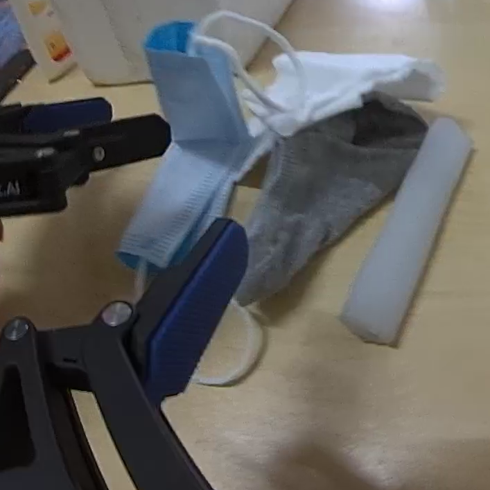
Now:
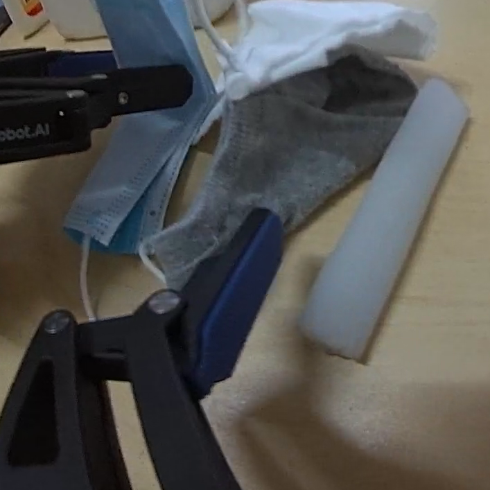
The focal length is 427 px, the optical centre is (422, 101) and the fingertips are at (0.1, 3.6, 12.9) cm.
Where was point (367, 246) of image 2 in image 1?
[395, 252]
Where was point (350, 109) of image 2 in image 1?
[372, 143]
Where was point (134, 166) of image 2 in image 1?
[183, 199]
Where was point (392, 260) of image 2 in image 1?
[416, 262]
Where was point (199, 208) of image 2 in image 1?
[257, 224]
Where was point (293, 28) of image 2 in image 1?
[318, 77]
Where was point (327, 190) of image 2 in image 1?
[357, 210]
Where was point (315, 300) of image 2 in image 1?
[353, 298]
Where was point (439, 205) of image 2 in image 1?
[450, 219]
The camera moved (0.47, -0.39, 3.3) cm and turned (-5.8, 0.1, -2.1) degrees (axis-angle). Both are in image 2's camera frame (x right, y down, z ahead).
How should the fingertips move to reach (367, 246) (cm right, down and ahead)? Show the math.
Same point in image 1: (395, 252)
Lens distortion: small
With the camera's turn undone = (395, 252) rotated by (5.8, -0.1, 2.1) degrees = (390, 204)
Shift in y = 204 − 246 = -42 px
Pixels from centre = 204 − 101 = 103 px
Depth = (focal length × move down − pixels from centre × move ahead) / shift = (427 × (-0.39) − 103 × 3.3) / (-42) = (-166.53 − 339.9) / (-42) = -506.43 / (-42) = 12.1 cm
Right of the camera ≈ -1.6 cm
Down from the camera ≈ 4.3 cm
Offset = (right, down, depth) − fingertips = (-1.6, 4.3, 12.1) − (0.1, 3.6, 12.9) = (-1.7, 0.7, -0.8) cm
Between the fingers? yes
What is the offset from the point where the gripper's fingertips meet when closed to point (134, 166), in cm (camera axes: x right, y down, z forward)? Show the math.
Same point in image 1: (183, 199)
Lens distortion: too large to triangulate
Depth ≈ 15.0 cm
Right of the camera ≈ -12.3 cm
Down from the camera ≈ 2.8 cm
Offset = (right, down, depth) − fingertips = (-12.3, 2.8, 15.0) − (0.1, 3.6, 12.9) = (-12.4, -0.8, 2.1) cm
Between the fingers? no
